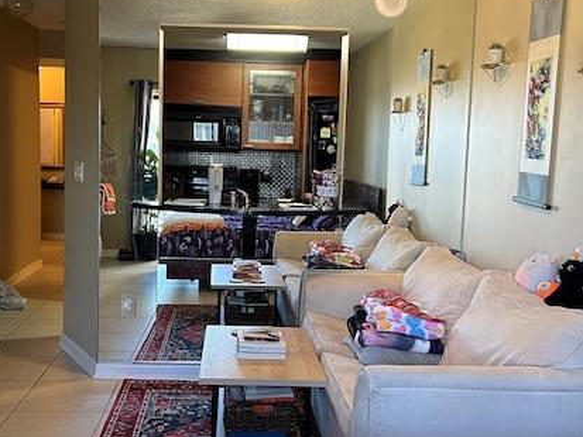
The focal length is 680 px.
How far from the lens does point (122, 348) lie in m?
3.93

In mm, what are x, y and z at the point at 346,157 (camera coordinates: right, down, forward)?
(313, -352, 3951)

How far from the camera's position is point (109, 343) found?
3.91 meters

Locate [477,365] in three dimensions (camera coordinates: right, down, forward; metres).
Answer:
(0.67, 0.53, 2.51)

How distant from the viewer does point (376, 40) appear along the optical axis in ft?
13.0

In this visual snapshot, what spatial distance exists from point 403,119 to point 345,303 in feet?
3.95

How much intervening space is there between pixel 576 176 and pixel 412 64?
62.2 inches

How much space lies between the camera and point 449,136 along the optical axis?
4.01 meters

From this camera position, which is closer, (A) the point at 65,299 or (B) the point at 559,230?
(B) the point at 559,230

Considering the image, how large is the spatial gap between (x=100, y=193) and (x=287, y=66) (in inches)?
50.7

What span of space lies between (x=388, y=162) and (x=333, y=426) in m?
1.92

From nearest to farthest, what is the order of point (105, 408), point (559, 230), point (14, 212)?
1. point (559, 230)
2. point (105, 408)
3. point (14, 212)

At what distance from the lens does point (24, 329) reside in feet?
15.7

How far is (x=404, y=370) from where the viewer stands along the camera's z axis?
2.18m

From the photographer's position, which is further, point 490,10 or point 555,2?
point 490,10

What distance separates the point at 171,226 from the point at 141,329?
63 cm

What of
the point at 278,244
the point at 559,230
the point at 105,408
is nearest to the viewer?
the point at 559,230

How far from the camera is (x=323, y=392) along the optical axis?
9.35ft

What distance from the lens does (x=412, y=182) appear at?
413cm

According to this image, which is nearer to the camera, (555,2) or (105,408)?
(555,2)

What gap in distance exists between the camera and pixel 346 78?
12.9ft

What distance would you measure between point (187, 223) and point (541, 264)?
198 cm

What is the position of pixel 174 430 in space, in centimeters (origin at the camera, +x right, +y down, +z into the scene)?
(-55, 99, 317)
